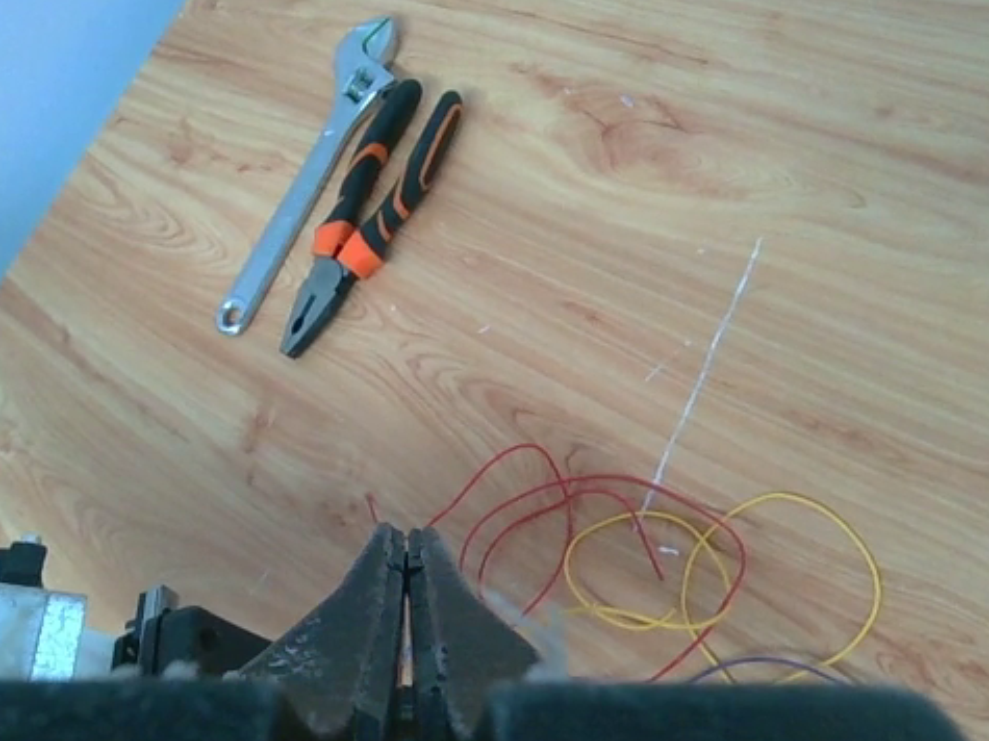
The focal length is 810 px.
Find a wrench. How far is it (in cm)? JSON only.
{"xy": [365, 53], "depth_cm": 56.2}
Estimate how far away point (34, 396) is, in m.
0.622
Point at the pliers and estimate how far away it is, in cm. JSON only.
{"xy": [346, 246], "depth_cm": 51.0}
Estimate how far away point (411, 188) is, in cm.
50.6
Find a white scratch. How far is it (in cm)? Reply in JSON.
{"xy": [754, 257], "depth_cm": 42.2}
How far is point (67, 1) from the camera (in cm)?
65.8
